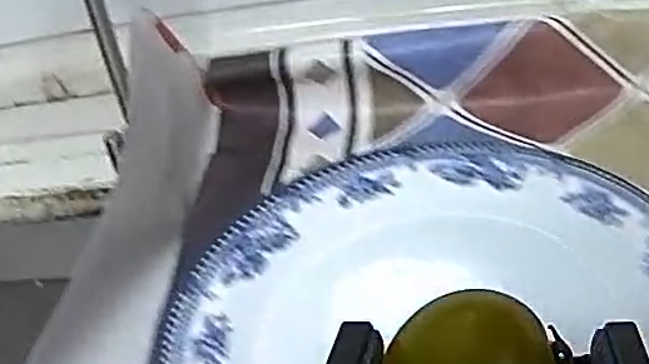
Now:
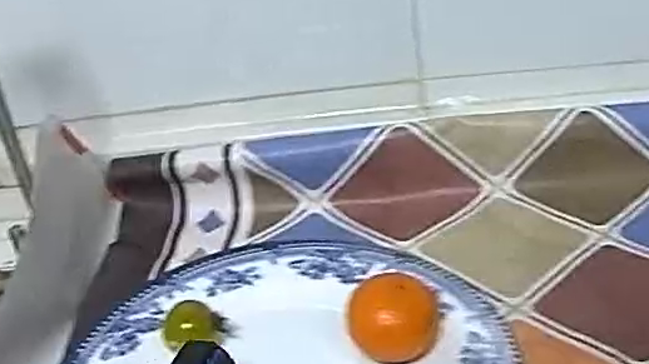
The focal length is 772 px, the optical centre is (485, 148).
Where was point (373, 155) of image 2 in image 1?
[512, 51]
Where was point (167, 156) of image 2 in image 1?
[275, 55]
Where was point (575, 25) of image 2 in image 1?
out of view
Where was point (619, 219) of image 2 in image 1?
out of view
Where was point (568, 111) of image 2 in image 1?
out of view
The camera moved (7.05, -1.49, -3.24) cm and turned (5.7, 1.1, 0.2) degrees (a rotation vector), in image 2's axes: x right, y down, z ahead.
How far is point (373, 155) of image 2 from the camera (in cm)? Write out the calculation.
Same point in image 1: (512, 51)
Lens distortion: small
Corrected for the turn = (512, 51) rotated by (-5.7, -1.1, -0.2) degrees = (497, 128)
Disparity in x = 497 - 373 = 124 px
Pixels from centre = 497 - 485 = 12 px
Depth = (focal length * move right - pixels from centre * move ahead) / disparity = (772 * 7.05 - 12 * (-3.24)) / 124 = (5442.6 - (-38.88)) / 124 = 5481.48 / 124 = 44.2 cm
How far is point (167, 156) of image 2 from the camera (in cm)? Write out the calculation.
Same point in image 1: (275, 55)
Lens distortion: too large to triangulate
Depth by eye ~ 43.5 cm
